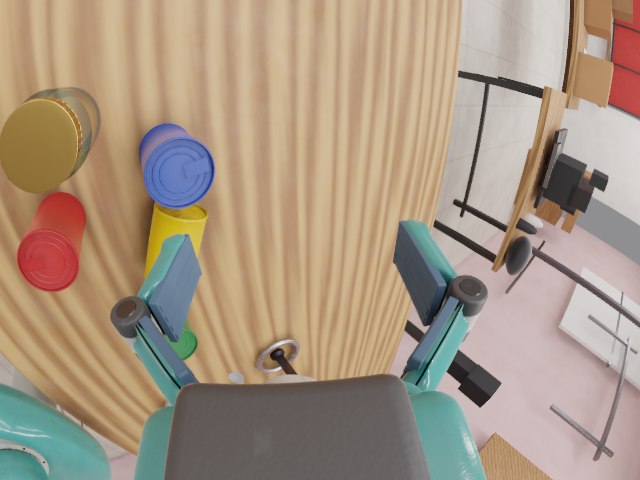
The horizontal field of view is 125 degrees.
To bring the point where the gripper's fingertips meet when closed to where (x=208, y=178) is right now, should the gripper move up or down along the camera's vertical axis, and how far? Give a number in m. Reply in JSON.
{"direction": "up", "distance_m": 0.061}

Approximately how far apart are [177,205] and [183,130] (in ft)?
0.284

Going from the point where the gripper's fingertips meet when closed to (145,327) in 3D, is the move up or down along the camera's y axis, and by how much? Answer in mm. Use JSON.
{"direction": "down", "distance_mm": 25}

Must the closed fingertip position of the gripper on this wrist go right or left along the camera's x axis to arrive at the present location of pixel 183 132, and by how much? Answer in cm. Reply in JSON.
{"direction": "left", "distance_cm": 12.2}

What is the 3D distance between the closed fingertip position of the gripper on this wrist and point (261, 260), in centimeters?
35.1

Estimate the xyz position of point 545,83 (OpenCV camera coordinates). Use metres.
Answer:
(3.502, -2.430, 3.119)

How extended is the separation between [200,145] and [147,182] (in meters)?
0.058

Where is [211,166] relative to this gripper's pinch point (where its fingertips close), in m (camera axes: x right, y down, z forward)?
(-0.090, -0.072, 0.119)

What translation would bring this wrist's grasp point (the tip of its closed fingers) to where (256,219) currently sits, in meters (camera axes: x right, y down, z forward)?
(-0.084, -0.034, 0.295)

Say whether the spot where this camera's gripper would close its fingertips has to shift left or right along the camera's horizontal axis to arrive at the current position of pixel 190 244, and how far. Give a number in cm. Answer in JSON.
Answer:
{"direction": "left", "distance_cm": 4.8}

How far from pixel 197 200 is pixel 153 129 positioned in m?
0.112

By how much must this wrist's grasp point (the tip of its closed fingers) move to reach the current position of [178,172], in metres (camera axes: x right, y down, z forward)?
(-0.116, -0.064, 0.102)

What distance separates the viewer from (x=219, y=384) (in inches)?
1.35

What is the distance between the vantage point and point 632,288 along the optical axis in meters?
2.867

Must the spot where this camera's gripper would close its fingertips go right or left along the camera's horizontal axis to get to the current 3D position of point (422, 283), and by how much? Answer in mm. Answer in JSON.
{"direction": "right", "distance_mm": 52}

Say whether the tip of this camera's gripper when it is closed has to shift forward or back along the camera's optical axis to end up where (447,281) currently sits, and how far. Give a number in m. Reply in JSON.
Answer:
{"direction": "back", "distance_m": 0.035}

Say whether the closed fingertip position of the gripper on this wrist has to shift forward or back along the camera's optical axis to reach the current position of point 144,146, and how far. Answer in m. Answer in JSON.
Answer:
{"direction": "forward", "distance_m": 0.116}

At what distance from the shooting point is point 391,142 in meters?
0.523

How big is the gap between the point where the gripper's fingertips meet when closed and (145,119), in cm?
26.7

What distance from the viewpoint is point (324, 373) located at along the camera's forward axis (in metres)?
0.839
